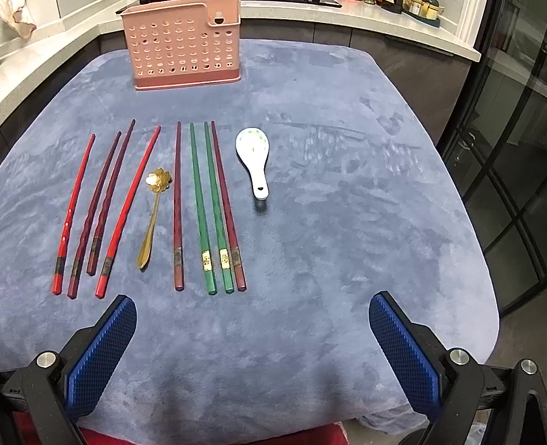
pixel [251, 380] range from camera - 19 cm.
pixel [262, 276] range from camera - 24 cm.
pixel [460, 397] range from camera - 5 cm.
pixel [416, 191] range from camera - 32 cm.
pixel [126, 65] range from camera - 49 cm.
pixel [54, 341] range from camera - 18 cm.
